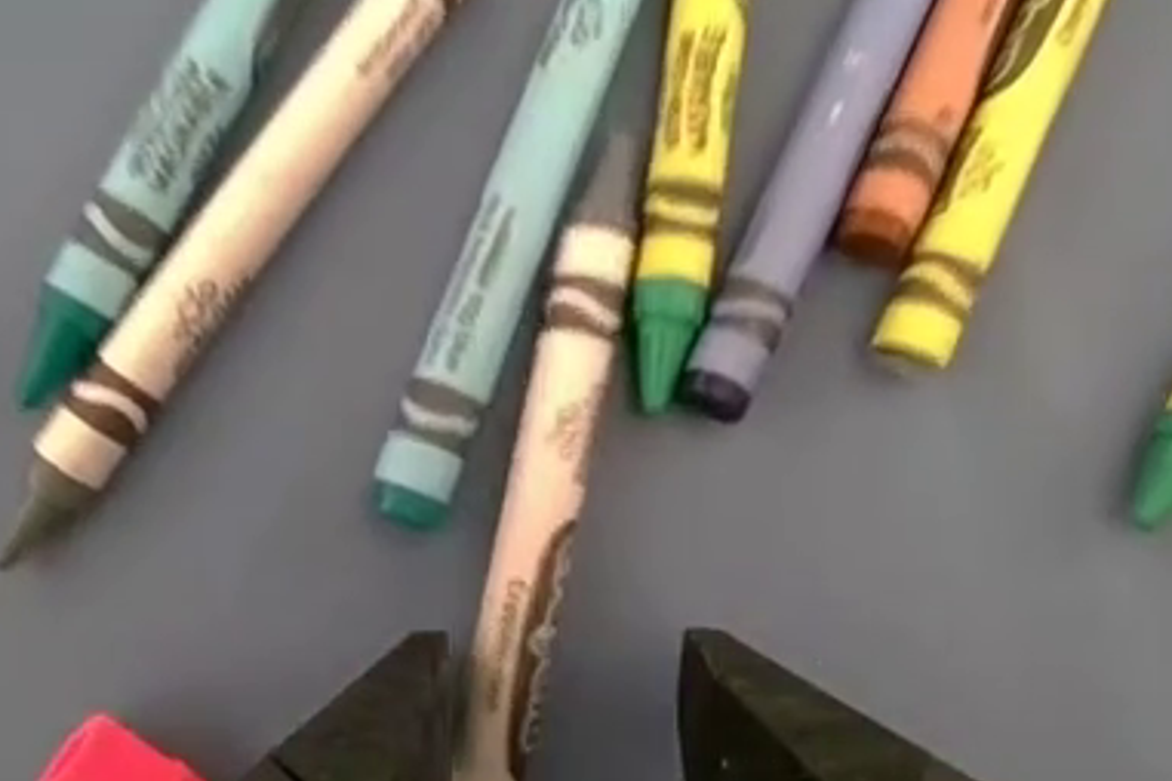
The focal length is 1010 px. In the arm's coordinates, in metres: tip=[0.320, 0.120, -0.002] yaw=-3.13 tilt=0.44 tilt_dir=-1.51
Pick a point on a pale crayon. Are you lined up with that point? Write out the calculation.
Pale crayon: at (527, 631)
Going straight down, the gripper lands at: (572, 680)
Gap right in the picture ≈ -0.006 m
Gap up in the picture ≈ 0.005 m
Picture right, in the arm's axes = (cos(yaw), sin(yaw)) = (cos(-3.13), sin(-3.13)) = (-1.000, -0.012)
Picture up, in the arm's axes = (-sin(yaw), cos(yaw)) = (0.012, -1.000)
Move = gap right × picture right + gap up × picture up = -0.006 × (-1.000, -0.012) + 0.005 × (0.012, -1.000) = (0.006, -0.005) m
Target = tip + move = (0.320, 0.120) + (0.006, -0.005) = (0.326, 0.115) m
Distance to move = √(0.006² + (-0.005)²) = 0.008 m
Lined up (within 0.02 m)? 0.008 < 0.02, so yes
